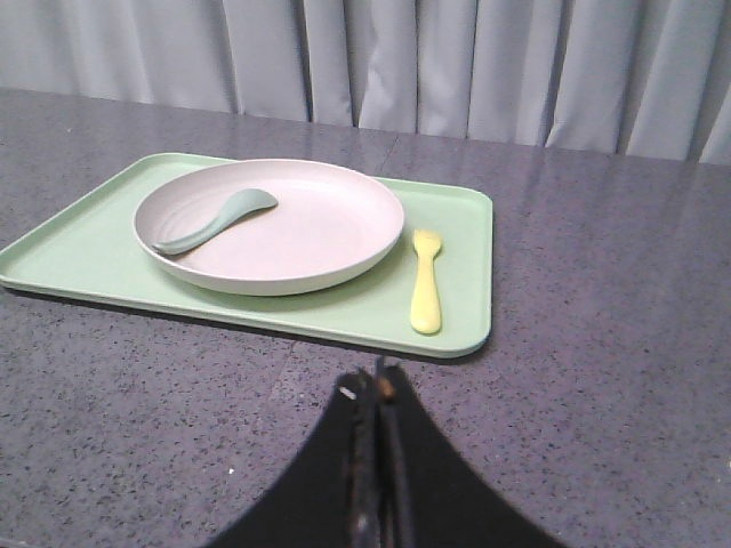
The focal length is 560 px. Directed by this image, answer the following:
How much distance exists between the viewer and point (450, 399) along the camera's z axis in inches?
13.53

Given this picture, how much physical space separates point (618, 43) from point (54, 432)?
682 mm

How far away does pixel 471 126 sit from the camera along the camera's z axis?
75.7 cm

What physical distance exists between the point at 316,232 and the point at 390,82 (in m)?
0.32

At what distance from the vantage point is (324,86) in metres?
0.77

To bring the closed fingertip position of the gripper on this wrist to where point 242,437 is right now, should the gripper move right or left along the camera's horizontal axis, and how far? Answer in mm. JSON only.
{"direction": "left", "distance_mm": 69}

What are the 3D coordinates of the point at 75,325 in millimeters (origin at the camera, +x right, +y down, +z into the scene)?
(-196, 45, 390)

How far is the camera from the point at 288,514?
0.07m

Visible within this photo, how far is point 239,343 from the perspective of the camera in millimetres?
382

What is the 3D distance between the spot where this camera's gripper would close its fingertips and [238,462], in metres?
0.21

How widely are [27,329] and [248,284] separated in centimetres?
15.0

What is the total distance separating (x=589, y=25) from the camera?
0.66 metres

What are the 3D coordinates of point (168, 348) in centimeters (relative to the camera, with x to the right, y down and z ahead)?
(-12.8, 5.8, 37.3)

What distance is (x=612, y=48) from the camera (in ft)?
2.19

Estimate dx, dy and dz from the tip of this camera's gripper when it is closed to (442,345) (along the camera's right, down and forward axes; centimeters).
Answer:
(5.2, 2.5, 26.5)

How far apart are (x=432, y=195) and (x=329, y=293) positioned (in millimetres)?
209

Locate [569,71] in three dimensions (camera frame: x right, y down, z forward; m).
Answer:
(0.253, -0.231, 0.692)

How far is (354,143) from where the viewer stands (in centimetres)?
73.1

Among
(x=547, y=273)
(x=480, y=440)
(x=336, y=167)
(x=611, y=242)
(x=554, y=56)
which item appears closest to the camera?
(x=480, y=440)

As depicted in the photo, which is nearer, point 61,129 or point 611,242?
point 611,242

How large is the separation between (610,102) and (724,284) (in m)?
0.32

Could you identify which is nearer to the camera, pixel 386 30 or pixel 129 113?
pixel 386 30

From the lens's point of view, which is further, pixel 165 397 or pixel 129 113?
pixel 129 113

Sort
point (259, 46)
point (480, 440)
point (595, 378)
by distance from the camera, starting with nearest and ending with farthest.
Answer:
point (480, 440), point (595, 378), point (259, 46)

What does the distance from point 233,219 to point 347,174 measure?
125 millimetres

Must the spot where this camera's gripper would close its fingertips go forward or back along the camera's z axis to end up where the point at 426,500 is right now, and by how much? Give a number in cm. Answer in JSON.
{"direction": "back", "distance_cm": 4.7}

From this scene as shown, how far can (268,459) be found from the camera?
0.985 ft
